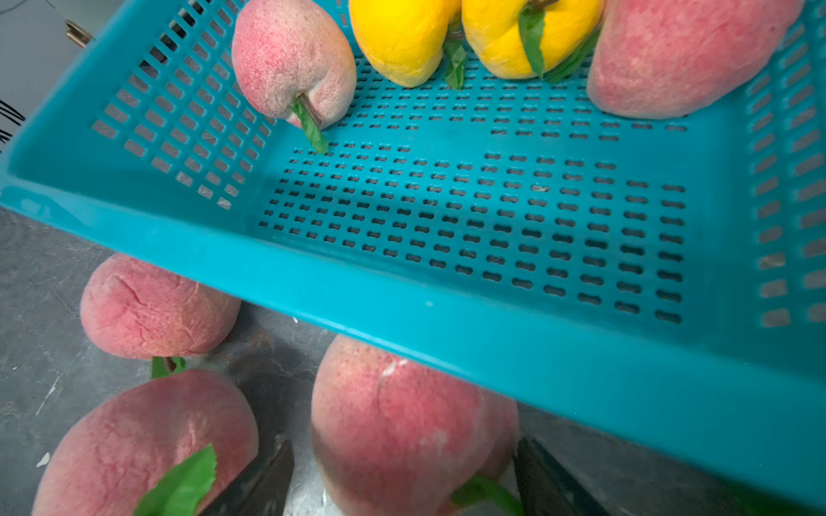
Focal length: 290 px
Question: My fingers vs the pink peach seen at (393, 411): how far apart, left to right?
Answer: Something like 3mm to the left.

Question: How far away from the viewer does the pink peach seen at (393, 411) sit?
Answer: 78mm from the camera.

